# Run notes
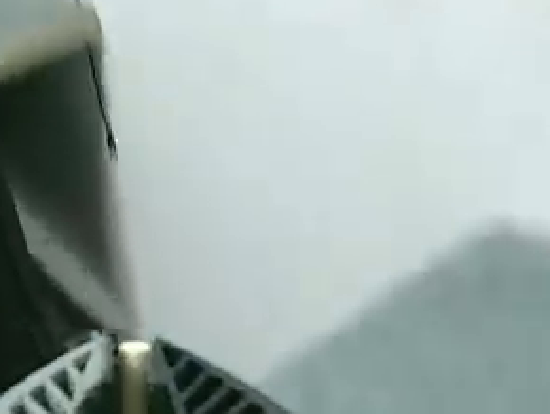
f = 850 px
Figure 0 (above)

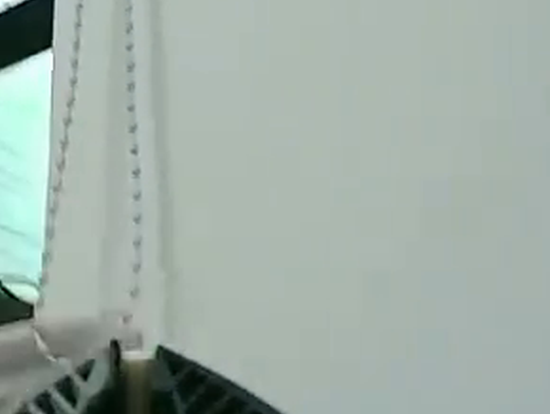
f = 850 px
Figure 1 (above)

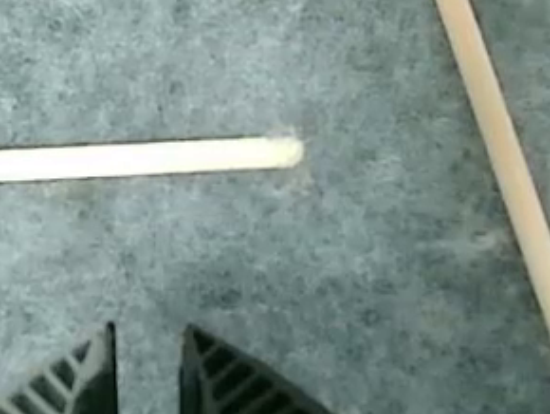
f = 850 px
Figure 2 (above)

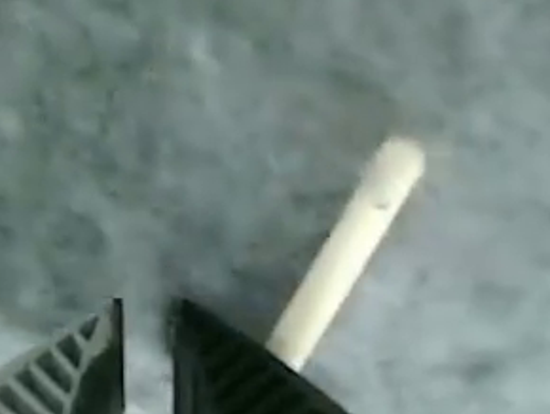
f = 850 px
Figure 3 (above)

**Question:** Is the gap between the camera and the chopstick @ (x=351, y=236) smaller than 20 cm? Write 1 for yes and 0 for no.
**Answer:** 1

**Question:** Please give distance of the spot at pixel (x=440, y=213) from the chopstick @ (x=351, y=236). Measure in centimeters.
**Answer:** 1.5 cm.

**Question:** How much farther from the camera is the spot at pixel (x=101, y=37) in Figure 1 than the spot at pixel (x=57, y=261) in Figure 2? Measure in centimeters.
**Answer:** 36.6 cm.

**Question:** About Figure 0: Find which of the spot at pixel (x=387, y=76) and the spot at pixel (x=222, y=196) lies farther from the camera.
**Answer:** The spot at pixel (x=222, y=196).

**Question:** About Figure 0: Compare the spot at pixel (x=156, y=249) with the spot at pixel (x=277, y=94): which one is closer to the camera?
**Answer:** The spot at pixel (x=277, y=94).

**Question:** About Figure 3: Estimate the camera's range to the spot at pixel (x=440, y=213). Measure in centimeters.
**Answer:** 14.3 cm.

